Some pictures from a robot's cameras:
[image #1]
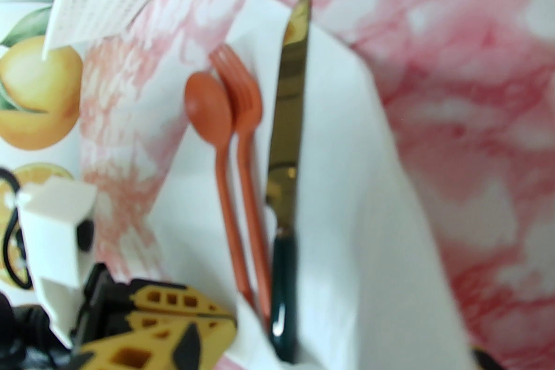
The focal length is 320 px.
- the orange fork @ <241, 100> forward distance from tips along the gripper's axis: 10.2 cm
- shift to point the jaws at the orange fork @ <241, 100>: left: 2.3 cm; up: 5.2 cm
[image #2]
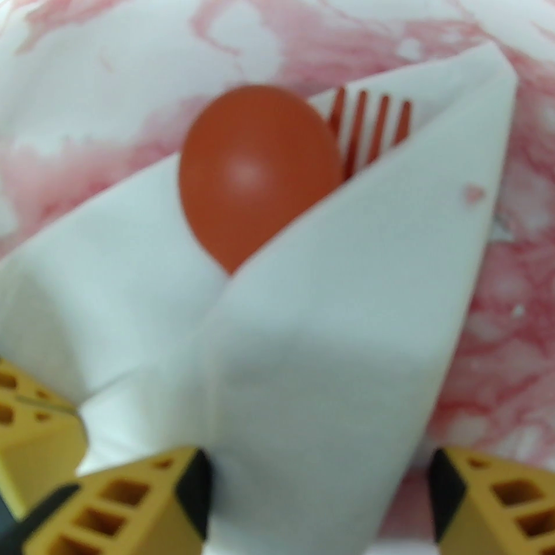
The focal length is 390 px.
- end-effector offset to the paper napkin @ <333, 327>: right: 0.0 cm; up: 4.0 cm; forward: 0.9 cm
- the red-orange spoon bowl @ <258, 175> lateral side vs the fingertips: left
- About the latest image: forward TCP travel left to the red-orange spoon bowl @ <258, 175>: 1.6 cm
